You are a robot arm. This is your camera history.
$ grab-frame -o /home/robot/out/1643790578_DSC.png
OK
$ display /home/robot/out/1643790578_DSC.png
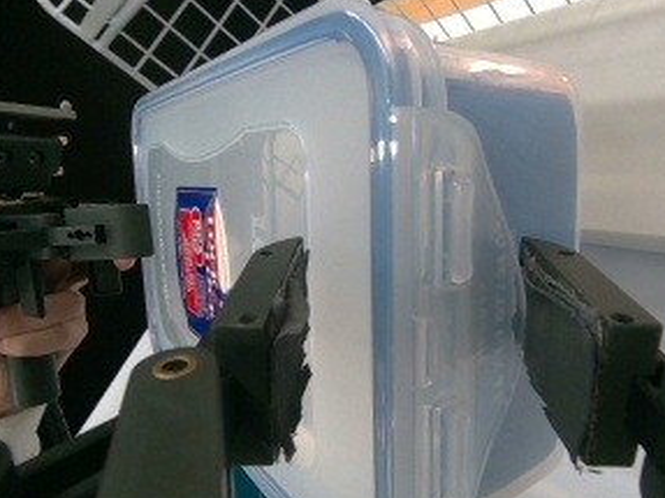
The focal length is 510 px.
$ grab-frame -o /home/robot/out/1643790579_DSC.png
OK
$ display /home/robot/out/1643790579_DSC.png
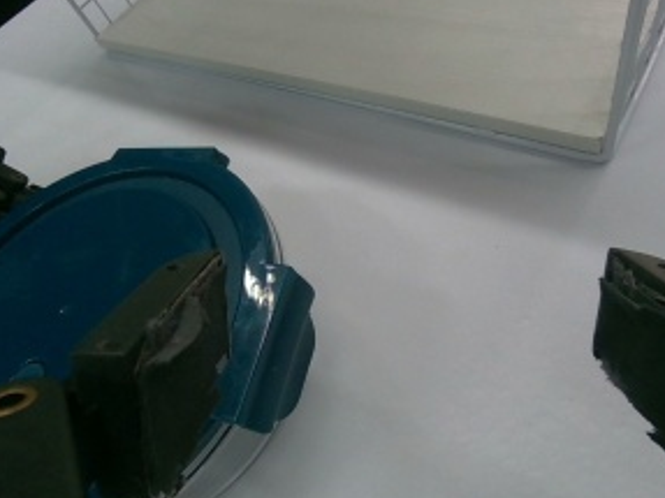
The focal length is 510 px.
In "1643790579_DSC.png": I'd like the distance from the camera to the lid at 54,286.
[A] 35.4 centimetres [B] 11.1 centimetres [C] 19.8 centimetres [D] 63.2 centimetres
C
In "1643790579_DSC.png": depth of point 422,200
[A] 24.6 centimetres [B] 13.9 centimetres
A
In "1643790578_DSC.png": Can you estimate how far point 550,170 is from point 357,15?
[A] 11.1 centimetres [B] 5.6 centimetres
B
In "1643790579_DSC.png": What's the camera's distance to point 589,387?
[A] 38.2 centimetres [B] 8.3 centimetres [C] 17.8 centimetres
C
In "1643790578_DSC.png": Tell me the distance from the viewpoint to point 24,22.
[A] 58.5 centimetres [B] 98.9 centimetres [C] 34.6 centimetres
B
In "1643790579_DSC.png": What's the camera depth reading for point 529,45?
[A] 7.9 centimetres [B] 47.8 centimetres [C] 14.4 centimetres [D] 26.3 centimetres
D
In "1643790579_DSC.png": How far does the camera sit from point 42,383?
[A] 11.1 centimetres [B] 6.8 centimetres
B
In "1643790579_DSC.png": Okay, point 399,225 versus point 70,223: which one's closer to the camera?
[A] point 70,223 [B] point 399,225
A
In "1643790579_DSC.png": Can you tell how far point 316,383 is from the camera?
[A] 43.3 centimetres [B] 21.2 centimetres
B
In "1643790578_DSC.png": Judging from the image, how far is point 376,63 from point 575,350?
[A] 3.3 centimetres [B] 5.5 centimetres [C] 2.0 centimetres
B
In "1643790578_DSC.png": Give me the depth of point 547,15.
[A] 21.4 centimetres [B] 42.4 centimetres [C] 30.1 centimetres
C
